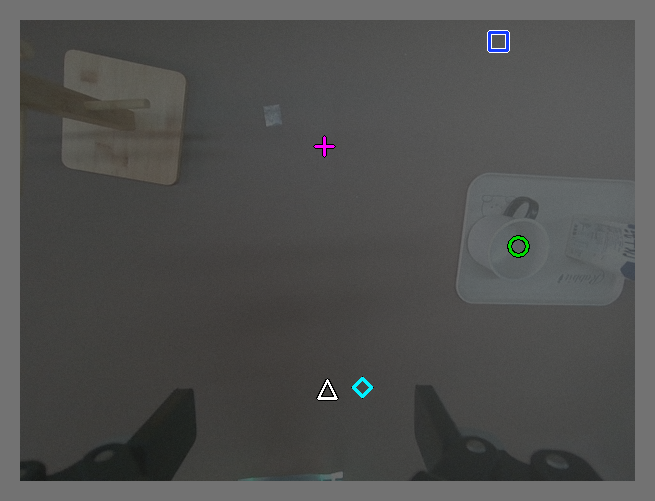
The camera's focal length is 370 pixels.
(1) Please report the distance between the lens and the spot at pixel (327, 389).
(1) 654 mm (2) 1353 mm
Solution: 1
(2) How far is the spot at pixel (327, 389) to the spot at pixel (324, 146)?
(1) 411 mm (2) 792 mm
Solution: 1
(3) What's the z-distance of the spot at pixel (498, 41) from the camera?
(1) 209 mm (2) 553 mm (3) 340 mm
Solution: 2
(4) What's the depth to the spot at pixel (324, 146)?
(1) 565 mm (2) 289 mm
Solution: 1
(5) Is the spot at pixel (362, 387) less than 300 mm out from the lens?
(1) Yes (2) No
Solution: 2
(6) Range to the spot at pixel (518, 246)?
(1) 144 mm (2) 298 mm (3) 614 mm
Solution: 3
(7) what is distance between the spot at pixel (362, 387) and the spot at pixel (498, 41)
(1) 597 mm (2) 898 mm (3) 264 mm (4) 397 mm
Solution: 1
